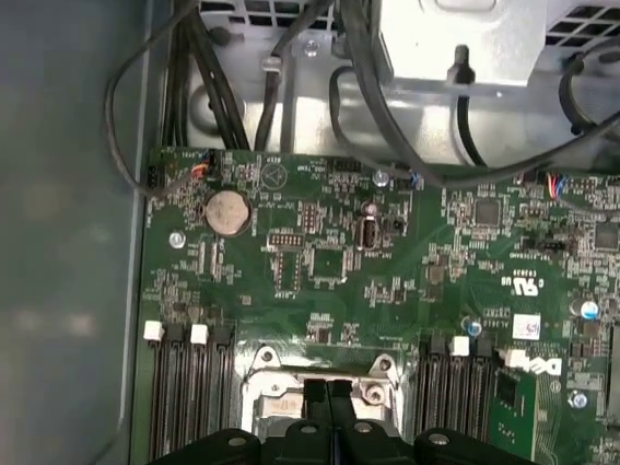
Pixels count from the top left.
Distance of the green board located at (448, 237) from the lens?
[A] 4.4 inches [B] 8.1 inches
B
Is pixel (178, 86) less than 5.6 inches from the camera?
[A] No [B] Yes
A
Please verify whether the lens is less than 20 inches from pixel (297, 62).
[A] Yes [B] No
A
